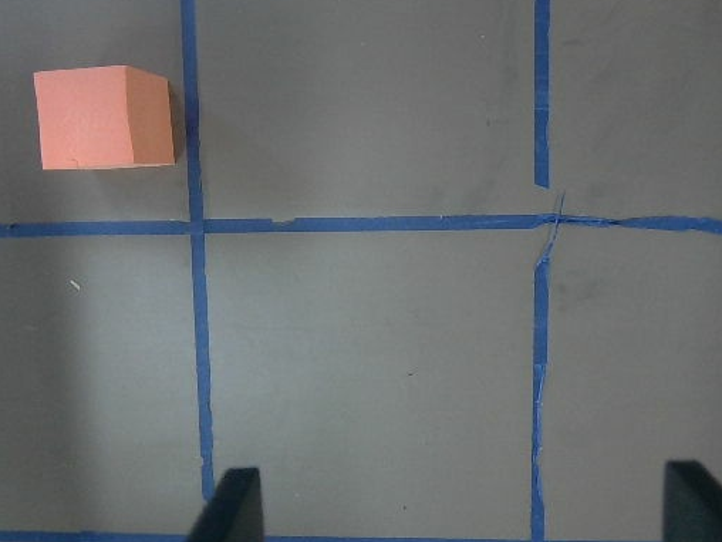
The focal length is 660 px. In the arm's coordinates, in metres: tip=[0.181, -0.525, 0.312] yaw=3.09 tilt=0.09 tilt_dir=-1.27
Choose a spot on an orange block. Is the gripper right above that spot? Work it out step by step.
Orange block: at (104, 115)
Spot straight below the gripper: (445, 316)
Gap right in the picture ≈ -0.208 m
Gap up in the picture ≈ 0.137 m
Picture right, in the arm's axes = (cos(yaw), sin(yaw)) = (cos(3.09), sin(3.09)) = (-0.999, 0.052)
Picture up, in the arm's axes = (-sin(yaw), cos(yaw)) = (-0.052, -0.999)
Move = gap right × picture right + gap up × picture up = -0.208 × (-0.999, 0.052) + 0.137 × (-0.052, -0.999) = (0.201, -0.148) m
New position = tip + move = (0.181, -0.525) + (0.201, -0.148) = (0.382, -0.673) m
Distance to move = √(0.201² + (-0.148)²) = 0.250 m
Lined up (within 0.02 m)? 0.250 ≥ 0.02, so no
